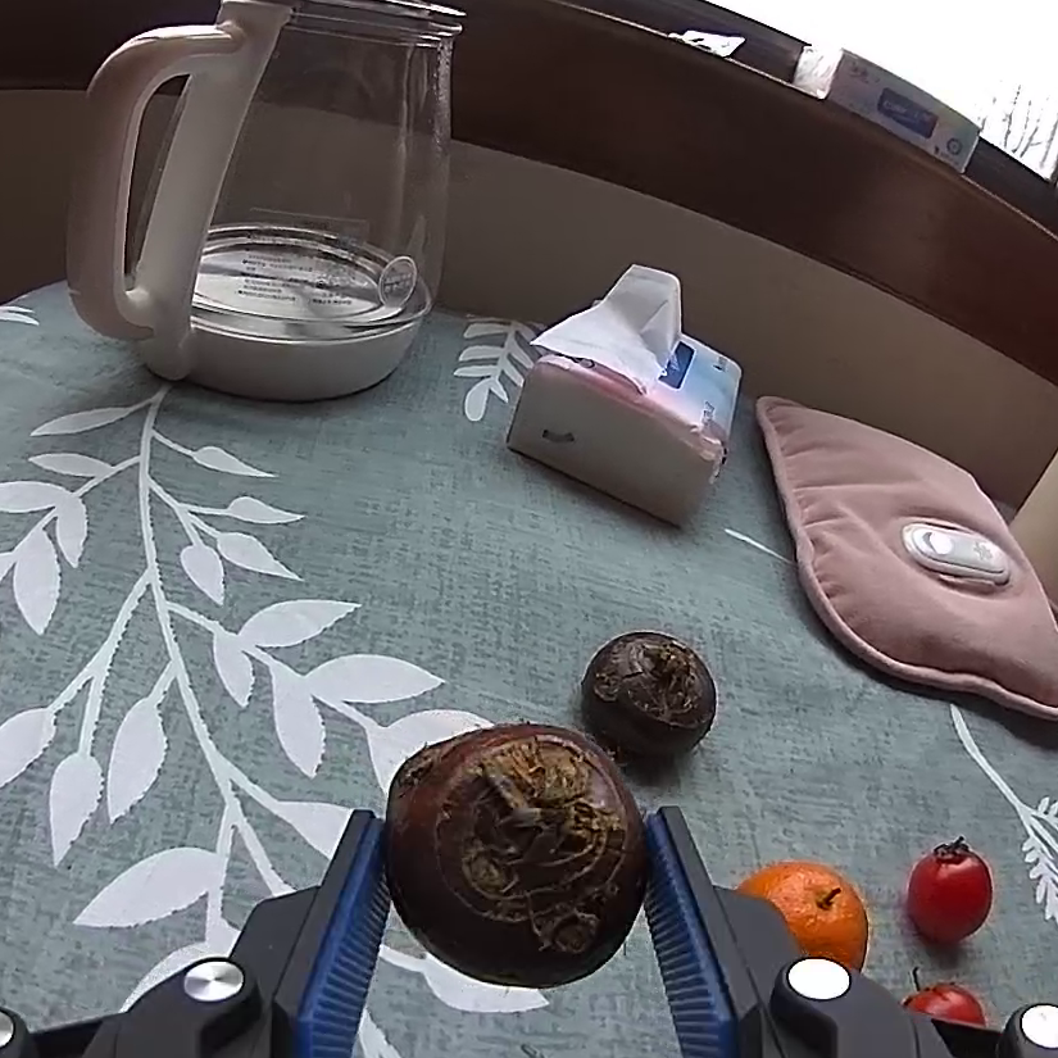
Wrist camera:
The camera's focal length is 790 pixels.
how wide would u say the rough brown fruit at pixel (516,856) is
In millimetres, please.
about 38 mm

Tell me the distance between the camera and the rough brown fruit at pixel (516,856). In millimetres, please.
about 107 mm

